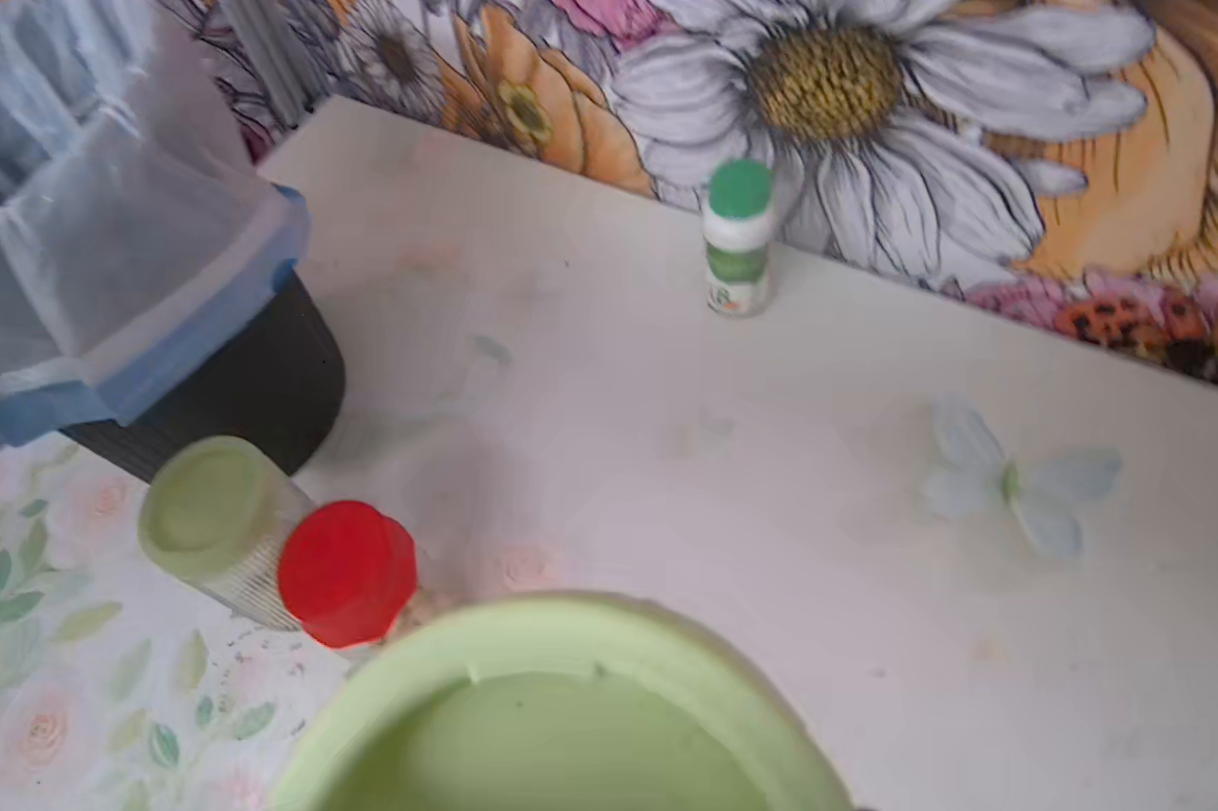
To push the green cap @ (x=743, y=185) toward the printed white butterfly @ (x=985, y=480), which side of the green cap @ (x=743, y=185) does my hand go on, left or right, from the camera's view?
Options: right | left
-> left
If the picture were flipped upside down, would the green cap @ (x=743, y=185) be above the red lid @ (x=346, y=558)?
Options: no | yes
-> no
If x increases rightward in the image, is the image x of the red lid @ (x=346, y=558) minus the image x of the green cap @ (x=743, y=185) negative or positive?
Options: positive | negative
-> negative
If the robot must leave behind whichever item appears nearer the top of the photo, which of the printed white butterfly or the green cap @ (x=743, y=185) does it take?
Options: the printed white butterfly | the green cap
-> the printed white butterfly
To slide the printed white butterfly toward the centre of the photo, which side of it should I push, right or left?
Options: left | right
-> right
